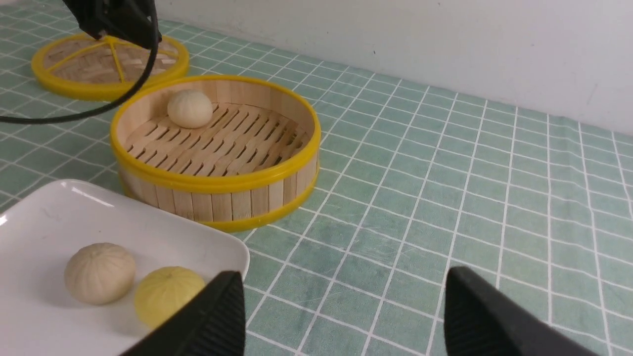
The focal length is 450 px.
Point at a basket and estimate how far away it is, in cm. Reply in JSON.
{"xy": [183, 164], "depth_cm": 48.8}
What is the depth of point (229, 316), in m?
0.10
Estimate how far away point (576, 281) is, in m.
0.45
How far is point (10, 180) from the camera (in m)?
0.49
